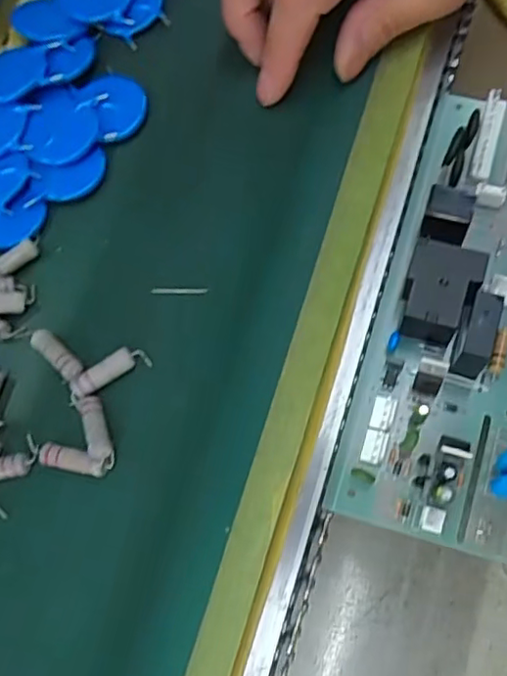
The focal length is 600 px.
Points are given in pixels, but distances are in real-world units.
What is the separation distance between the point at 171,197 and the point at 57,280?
0.058m

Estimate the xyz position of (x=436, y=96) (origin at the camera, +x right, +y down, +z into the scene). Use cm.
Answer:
(8.0, -10.5, 26.5)

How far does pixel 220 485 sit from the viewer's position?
0.219 meters

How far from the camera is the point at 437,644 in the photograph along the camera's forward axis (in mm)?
274

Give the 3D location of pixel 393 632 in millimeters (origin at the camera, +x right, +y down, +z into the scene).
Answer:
(69, 146, 279)

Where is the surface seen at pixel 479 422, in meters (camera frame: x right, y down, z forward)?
(0.083, 0.031, 0.212)

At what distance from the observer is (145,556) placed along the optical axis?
210 millimetres

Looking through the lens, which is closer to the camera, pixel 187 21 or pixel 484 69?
pixel 187 21

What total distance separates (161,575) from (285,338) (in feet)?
0.321

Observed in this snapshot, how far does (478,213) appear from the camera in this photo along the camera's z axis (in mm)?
242

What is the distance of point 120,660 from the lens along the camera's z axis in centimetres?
19.4

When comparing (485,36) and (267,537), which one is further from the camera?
(485,36)

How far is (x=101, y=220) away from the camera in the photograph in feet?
0.851

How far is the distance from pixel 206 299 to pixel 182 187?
0.183 ft

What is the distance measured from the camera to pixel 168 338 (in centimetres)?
23.1

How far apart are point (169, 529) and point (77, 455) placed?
0.139 feet

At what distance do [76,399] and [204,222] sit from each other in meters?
0.089

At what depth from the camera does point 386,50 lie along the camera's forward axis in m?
0.253

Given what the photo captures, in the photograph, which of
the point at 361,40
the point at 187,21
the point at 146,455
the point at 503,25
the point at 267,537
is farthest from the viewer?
the point at 503,25

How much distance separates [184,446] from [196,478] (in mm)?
13

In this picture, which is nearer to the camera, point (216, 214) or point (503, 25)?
point (216, 214)

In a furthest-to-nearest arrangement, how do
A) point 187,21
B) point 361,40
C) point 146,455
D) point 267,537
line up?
1. point 187,21
2. point 361,40
3. point 146,455
4. point 267,537

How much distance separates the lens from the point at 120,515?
215mm
